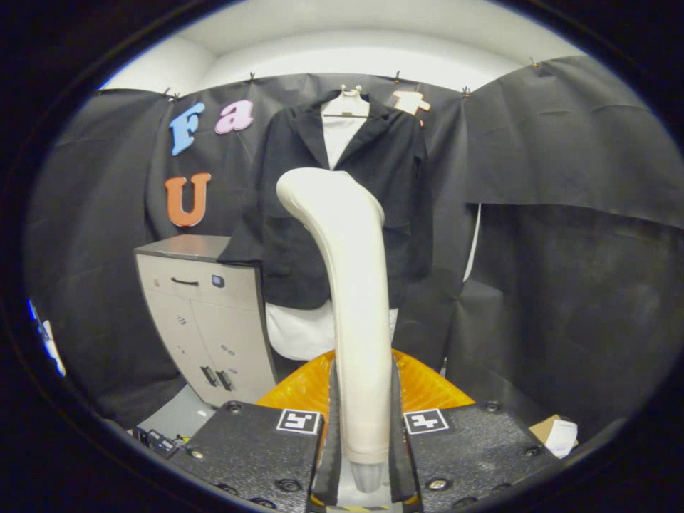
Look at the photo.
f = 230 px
How far back from the lens is the grey cabinet at pixel (x=209, y=306) (centimeters)? Around 60.7 centimeters
Which of the spot at pixel (x=187, y=208) and the black jacket at pixel (x=390, y=185) is at the front, depth-wise? The black jacket at pixel (x=390, y=185)
How far back from the lens is the white shirt at pixel (x=342, y=132) (centimeters)? Around 51.6 centimeters
Please determine how far apart the grey cabinet at pixel (x=209, y=306) and the white shirt at pixel (x=342, y=132) are. Measure in centimeters. Around 68.6 centimeters
The spot at pixel (x=491, y=374) vs the spot at pixel (x=453, y=286): is the first one farther from the camera? No
